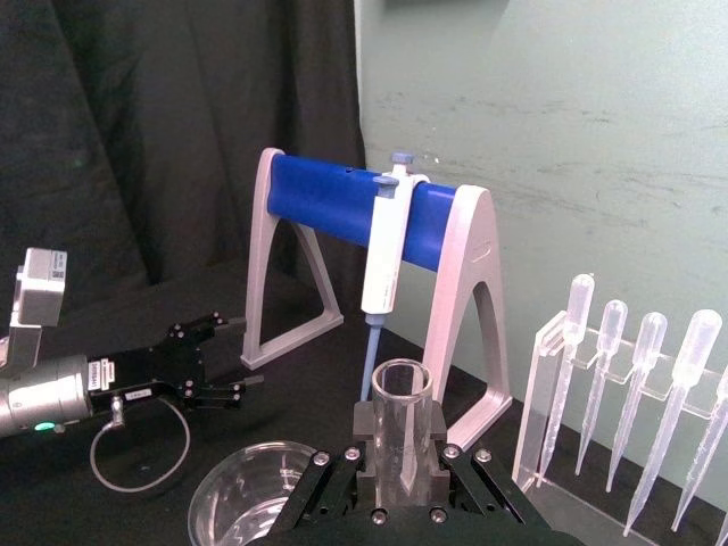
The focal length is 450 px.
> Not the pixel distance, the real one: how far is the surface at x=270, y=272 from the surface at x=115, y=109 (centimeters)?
38 cm
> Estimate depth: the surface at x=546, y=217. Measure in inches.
29 in
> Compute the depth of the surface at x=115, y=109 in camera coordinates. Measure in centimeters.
72 cm
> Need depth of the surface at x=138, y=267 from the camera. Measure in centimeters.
83 cm
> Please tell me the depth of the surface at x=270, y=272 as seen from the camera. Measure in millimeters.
878 mm
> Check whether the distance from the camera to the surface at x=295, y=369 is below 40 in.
Yep
